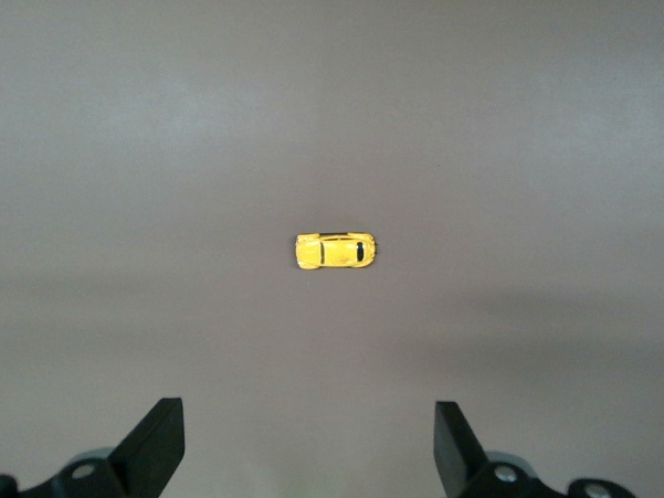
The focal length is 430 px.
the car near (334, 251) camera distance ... 559 millimetres
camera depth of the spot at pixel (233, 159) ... 582 millimetres
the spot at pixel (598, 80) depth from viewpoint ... 534 millimetres
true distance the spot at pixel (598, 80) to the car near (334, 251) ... 401 millimetres
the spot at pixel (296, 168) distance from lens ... 578 millimetres
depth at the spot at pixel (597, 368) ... 590 millimetres
